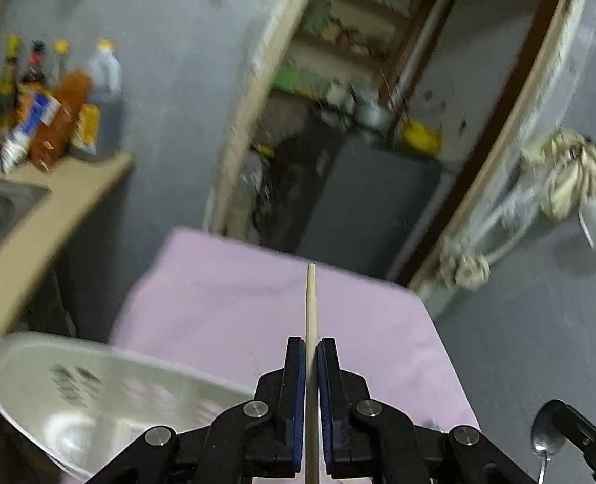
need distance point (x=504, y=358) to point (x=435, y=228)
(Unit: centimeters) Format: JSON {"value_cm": 47.9}
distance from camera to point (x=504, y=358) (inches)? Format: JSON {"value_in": 28.6}
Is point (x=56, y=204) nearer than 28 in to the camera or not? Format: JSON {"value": true}
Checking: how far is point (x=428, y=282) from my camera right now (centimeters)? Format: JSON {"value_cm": 98.6}
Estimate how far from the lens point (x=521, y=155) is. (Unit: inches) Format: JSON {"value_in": 27.8}
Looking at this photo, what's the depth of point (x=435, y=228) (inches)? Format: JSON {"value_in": 38.9}
